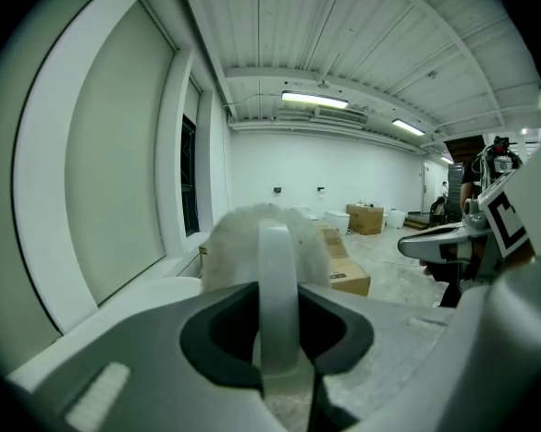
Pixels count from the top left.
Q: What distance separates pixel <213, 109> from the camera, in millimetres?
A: roughly 1743 mm
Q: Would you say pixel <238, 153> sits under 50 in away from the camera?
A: no
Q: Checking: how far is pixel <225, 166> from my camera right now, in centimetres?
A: roughly 254.4 cm
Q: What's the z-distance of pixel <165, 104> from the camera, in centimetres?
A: roughly 88.3 cm
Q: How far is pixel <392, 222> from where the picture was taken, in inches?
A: roughly 129.2 in
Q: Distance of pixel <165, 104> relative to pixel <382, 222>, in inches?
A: roughly 169.7 in
